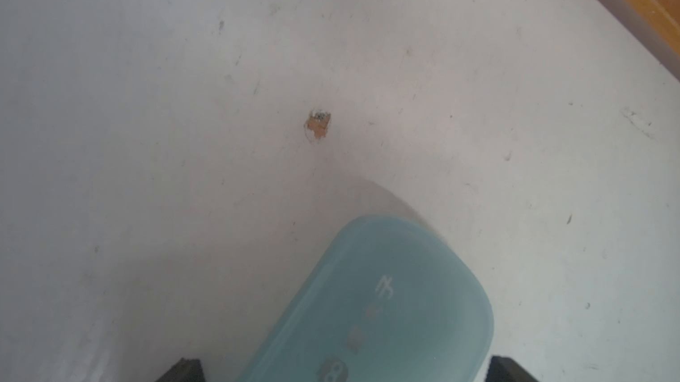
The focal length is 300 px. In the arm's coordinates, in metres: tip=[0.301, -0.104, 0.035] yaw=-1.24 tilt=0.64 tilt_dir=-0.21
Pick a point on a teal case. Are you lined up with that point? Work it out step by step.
Teal case: pixel (365, 366)
Where the gripper would land if lowered vertically: (318, 349)
Offset right in the picture ≈ 0.019 m
Offset up in the picture ≈ -0.007 m
Picture right, in the arm's axes = (cos(yaw), sin(yaw)) = (cos(-1.24), sin(-1.24)) = (0.325, -0.946)
Picture up, in the arm's axes = (-sin(yaw), cos(yaw)) = (0.946, 0.325)
Move = offset right * picture right + offset up * picture up = 0.019 * (0.325, -0.946) + (-0.007) * (0.946, 0.325) = (0.000, -0.020) m
Target = tip + move = (0.301, -0.104) + (0.000, -0.020) = (0.301, -0.124) m
Length of the move = sqrt(0.000^2 + (-0.020)^2) = 0.02000 m
Lined up (within 0.02 m)? 0.02000 >= 0.02, so no
